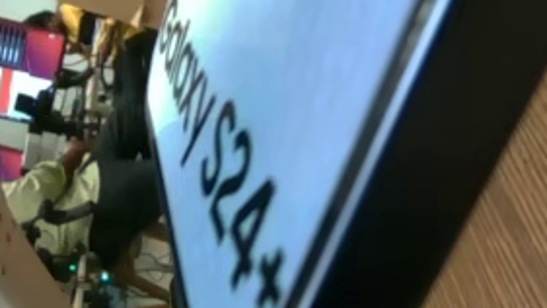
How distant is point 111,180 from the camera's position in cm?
190.0

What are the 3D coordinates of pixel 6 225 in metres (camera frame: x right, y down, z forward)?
(-0.147, 0.039, 0.336)

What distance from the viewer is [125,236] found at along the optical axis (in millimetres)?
1870

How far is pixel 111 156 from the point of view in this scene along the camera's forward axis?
208.6cm

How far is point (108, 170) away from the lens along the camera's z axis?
194.7cm

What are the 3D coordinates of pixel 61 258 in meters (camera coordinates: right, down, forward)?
(-0.627, 0.307, 1.813)

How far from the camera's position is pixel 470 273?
316mm

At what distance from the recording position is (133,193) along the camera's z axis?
1896mm

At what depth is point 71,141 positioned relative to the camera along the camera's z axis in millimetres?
2434

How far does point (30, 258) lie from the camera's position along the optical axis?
1.165 ft

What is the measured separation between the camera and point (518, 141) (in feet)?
1.00
